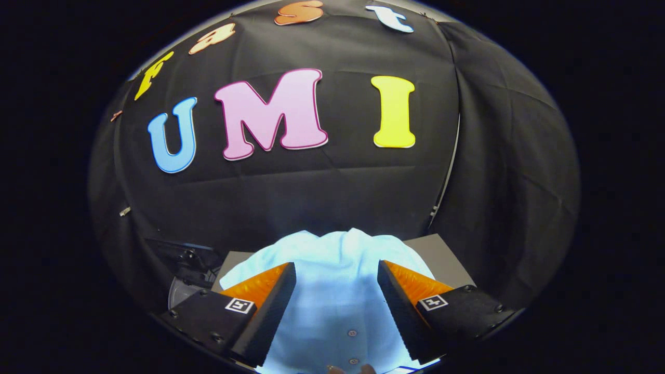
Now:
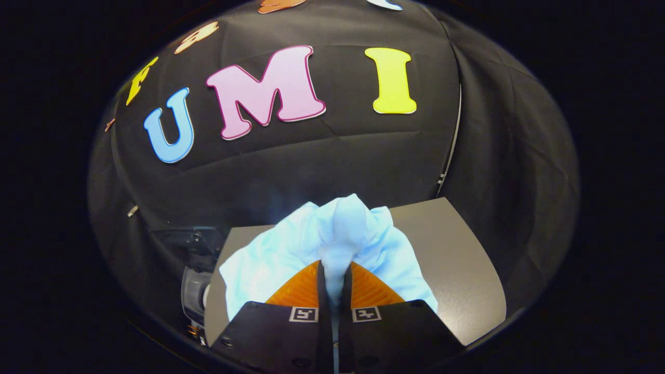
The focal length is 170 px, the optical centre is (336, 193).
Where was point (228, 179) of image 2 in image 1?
[225, 200]
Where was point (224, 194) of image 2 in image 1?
[219, 213]
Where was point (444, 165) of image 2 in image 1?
[437, 198]
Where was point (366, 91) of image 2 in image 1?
[368, 123]
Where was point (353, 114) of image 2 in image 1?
[353, 146]
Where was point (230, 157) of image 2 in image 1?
[230, 177]
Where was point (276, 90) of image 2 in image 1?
[282, 115]
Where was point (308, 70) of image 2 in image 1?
[315, 97]
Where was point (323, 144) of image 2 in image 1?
[322, 174]
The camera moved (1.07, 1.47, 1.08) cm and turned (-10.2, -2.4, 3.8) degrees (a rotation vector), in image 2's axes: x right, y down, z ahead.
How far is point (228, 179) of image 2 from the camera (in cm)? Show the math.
Match in image 1: (225, 200)
Lens distortion: too large to triangulate
Estimated depth: about 53.5 cm
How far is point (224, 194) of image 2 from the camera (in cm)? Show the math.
Match in image 1: (219, 213)
Lens distortion: too large to triangulate
Estimated depth: about 56.3 cm
